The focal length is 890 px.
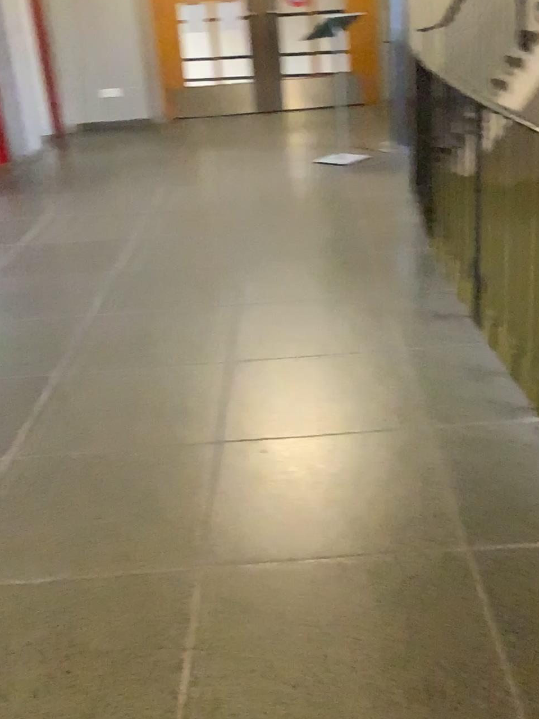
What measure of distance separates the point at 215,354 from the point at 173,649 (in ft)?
5.60

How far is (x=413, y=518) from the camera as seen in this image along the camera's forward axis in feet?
7.94

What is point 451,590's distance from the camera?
213 cm

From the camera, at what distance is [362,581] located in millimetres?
2200

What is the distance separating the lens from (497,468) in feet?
8.53

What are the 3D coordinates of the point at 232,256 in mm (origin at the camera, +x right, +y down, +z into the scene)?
(-197, -545, 4767)

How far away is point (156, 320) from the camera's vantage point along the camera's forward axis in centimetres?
401

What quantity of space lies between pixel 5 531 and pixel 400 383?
1437 mm

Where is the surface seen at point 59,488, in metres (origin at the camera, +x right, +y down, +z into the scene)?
(-0.64, 0.39, 2.75)

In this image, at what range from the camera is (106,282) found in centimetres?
457

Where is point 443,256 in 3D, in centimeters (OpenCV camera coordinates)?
(83, -49, 426)

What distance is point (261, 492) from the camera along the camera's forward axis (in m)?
2.62

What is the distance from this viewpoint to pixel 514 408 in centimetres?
294

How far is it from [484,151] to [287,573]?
1.71 meters

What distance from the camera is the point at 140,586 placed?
7.46 feet
